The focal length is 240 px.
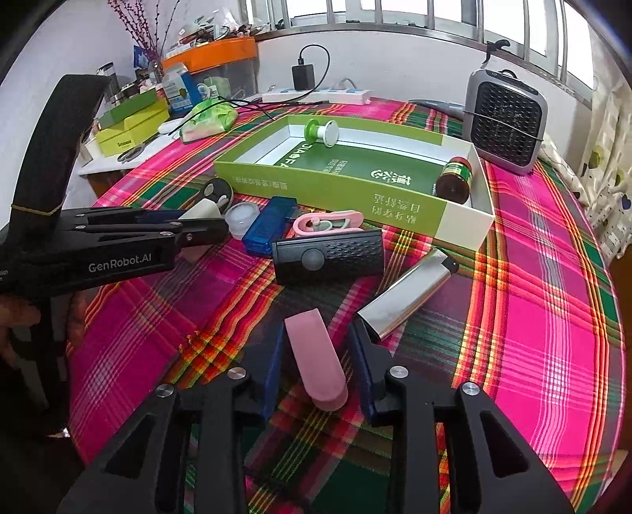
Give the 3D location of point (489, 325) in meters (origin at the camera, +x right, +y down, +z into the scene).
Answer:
(0.107, 0.037, 0.116)

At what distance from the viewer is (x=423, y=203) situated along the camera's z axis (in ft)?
0.480

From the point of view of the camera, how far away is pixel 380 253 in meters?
0.137

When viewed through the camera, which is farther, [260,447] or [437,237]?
[437,237]

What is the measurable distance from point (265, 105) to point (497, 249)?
0.524 meters

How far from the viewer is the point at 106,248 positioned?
73mm

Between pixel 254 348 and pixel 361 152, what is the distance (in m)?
0.241

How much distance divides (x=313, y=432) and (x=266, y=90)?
2.864ft

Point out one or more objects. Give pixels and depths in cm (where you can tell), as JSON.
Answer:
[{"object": "grey heater", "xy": [506, 119]}, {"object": "silver lighter", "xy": [407, 295], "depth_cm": 12.7}]

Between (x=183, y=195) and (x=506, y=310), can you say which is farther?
(x=183, y=195)

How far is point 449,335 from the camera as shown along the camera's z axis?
0.118m

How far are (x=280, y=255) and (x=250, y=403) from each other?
85 mm

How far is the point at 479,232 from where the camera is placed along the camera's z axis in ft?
0.460

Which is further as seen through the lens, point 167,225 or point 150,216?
point 150,216

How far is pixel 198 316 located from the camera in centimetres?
13.9

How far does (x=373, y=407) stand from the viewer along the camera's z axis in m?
0.066

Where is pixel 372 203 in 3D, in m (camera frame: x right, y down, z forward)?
(0.042, -0.044, 0.166)

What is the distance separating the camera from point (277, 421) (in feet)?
0.323
